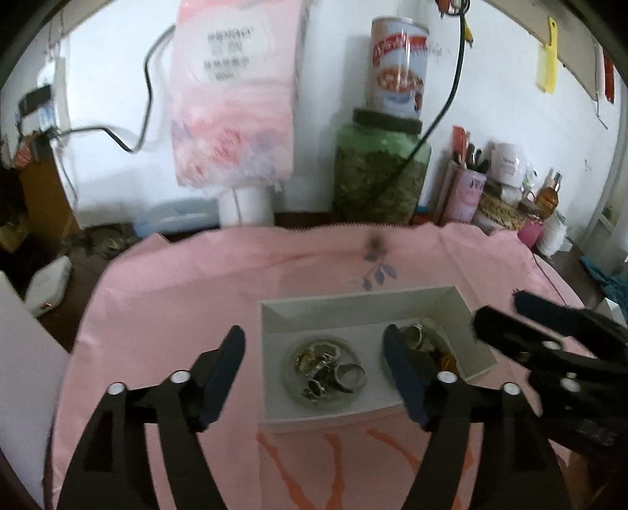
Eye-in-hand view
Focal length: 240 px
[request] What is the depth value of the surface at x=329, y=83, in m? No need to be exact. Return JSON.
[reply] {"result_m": 0.25}
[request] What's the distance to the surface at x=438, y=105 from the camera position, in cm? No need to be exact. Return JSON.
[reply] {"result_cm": 26}
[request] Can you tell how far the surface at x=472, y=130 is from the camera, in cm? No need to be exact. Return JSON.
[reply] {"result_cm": 28}
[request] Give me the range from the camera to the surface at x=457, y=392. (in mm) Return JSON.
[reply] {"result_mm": 63}
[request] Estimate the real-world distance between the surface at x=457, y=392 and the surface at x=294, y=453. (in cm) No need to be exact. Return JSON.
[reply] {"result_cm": 13}
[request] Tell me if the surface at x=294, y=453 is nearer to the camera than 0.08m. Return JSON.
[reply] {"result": false}
